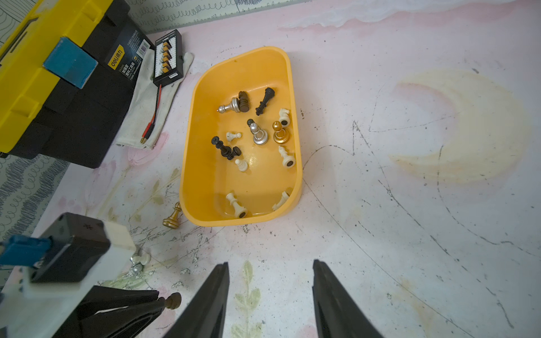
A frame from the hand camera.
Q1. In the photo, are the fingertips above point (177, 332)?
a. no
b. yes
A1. b

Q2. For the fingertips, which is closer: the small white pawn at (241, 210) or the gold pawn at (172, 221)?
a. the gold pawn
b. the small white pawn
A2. b

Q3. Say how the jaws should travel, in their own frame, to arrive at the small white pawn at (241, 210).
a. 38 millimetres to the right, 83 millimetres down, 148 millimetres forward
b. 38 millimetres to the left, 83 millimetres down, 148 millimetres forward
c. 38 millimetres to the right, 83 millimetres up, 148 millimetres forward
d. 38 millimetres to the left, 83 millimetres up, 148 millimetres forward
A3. b

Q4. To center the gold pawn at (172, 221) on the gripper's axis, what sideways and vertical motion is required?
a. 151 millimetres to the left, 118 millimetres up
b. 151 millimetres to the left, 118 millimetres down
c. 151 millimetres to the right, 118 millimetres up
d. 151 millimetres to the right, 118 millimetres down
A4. b

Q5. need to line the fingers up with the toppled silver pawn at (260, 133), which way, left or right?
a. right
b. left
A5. b

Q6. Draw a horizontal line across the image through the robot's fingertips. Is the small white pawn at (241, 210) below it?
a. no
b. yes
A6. a

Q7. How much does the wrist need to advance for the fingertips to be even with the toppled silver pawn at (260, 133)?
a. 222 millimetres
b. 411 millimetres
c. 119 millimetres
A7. a

